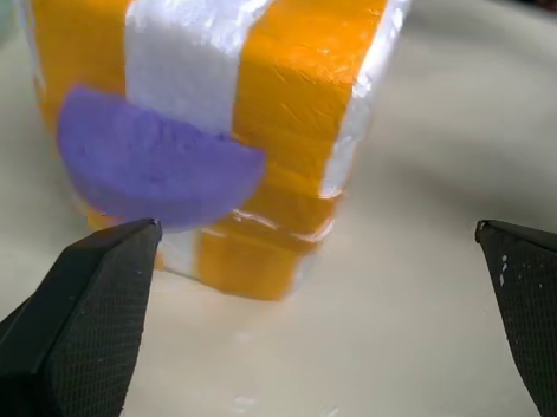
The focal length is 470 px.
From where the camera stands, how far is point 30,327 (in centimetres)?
6.1

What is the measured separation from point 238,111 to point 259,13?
41 millimetres

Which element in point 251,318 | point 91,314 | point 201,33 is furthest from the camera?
point 251,318

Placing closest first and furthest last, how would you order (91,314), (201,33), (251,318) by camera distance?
(91,314) → (201,33) → (251,318)

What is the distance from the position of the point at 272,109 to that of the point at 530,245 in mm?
128

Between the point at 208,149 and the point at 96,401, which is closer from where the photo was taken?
the point at 96,401

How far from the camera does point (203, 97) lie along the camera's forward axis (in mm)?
196

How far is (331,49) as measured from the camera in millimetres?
183

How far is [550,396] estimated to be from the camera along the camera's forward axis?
7.6cm

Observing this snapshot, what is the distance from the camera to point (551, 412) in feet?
0.247

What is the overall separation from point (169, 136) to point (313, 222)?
87 mm

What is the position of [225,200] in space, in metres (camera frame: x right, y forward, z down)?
(-0.023, 0.205, -0.004)

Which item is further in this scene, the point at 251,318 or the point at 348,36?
the point at 251,318

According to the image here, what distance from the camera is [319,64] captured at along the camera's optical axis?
0.179 meters

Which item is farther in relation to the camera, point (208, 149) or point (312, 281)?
point (312, 281)

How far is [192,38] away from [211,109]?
0.031 meters

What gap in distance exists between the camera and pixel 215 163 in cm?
20.2

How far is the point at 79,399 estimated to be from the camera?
2.47 inches

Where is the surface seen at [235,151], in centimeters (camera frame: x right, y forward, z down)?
(-1.9, 20.6, -2.5)

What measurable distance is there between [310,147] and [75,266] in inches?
5.63

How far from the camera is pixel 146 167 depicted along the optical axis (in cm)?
19.6

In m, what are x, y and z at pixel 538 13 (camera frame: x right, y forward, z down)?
(0.451, 0.795, -0.339)
